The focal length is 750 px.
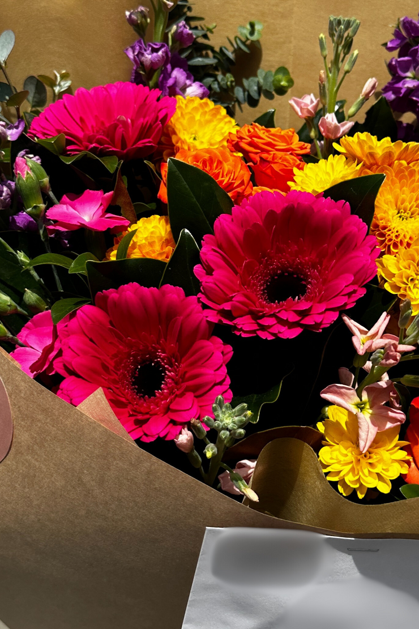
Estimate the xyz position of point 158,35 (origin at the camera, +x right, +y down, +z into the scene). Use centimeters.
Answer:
(-5, -28, 75)

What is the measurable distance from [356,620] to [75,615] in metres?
0.22

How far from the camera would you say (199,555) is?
521 mm

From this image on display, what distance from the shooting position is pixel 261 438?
0.52 m

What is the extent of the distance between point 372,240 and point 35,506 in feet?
1.00

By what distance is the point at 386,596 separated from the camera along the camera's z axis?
1.78 feet

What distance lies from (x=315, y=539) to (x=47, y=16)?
1.85 ft

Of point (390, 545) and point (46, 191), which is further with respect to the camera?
point (46, 191)

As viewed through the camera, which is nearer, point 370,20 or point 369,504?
point 369,504

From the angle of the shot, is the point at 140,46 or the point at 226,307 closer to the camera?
the point at 226,307

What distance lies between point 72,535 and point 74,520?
16mm

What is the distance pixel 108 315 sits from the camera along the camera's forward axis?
54 cm

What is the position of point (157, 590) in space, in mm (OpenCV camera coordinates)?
(-37, 199, 559)

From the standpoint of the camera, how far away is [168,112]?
642 mm

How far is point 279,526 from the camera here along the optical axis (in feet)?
1.63

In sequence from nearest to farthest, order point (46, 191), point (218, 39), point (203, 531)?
point (203, 531)
point (46, 191)
point (218, 39)

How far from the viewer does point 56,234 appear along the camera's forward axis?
2.09ft

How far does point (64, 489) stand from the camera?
532 mm

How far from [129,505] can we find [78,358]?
0.34ft

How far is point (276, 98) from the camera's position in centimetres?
79

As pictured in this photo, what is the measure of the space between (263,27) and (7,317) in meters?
0.40

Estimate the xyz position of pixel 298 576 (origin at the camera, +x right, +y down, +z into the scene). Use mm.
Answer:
(62, 181, 528)

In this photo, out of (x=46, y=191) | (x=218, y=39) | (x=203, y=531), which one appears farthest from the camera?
(x=218, y=39)
